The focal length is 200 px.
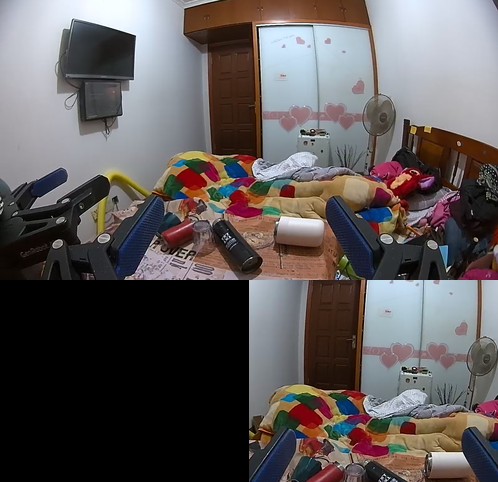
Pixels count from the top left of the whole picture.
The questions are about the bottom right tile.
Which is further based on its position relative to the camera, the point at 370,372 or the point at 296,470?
the point at 370,372

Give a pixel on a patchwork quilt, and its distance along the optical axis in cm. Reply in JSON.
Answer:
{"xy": [346, 416], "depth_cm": 118.6}

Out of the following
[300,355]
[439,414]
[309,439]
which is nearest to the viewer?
[309,439]

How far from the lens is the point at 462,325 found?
2.284 metres

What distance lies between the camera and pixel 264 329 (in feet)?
6.154

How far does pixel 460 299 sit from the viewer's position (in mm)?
2213

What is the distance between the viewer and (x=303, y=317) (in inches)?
113.76

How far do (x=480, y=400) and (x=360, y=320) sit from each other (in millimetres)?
1803

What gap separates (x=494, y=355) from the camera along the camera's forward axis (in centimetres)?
183.9

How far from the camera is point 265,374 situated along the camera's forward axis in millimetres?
1988

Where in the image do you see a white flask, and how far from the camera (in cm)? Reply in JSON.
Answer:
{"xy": [447, 465], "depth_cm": 51.0}

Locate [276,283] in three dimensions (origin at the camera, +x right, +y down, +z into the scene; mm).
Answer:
(-1162, -1144, 1934)

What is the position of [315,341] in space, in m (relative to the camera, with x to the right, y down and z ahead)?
(-0.911, -0.617, 2.975)

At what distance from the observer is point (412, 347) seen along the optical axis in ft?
7.778

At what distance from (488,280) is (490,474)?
267.0 cm

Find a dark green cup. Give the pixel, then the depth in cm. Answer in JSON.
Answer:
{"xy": [306, 469], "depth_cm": 48.9}

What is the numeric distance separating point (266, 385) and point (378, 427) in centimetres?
160.3

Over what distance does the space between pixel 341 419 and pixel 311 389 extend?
0.297 m

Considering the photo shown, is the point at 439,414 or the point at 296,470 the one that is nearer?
the point at 296,470

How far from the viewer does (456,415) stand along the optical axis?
952mm

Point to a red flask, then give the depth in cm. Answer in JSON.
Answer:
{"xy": [324, 478], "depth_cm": 47.2}
